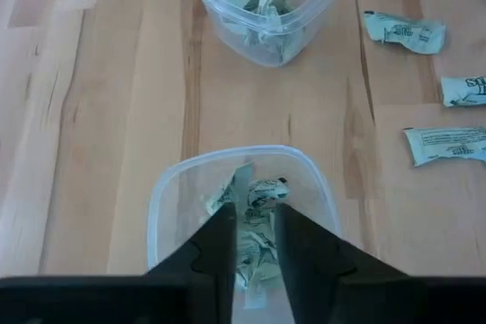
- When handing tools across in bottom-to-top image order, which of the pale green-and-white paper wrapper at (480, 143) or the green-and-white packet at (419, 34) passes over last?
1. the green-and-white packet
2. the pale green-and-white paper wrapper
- 1.
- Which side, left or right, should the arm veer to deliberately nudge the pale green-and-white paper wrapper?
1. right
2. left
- 1.
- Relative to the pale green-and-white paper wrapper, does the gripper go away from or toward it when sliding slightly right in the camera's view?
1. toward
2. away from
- 1.
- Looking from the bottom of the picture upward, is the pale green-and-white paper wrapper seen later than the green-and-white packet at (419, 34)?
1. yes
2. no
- 2.
